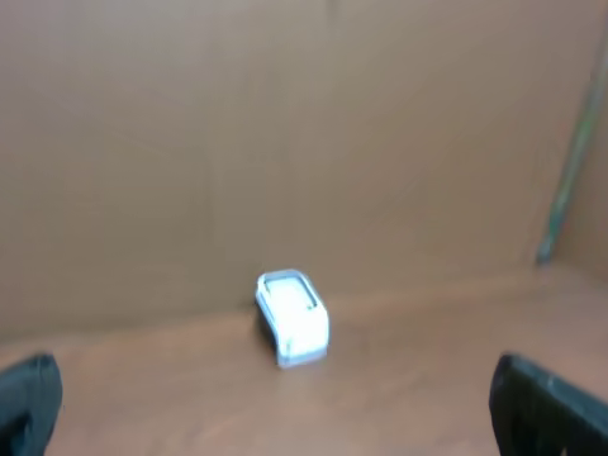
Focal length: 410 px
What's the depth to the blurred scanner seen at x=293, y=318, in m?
0.636 m

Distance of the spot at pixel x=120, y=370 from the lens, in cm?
58.5 cm

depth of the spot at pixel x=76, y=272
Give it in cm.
62.7 cm

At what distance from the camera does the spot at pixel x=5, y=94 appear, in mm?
512 mm

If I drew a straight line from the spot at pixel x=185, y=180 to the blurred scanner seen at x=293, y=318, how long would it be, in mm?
277 mm

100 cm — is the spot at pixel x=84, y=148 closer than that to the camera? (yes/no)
Yes

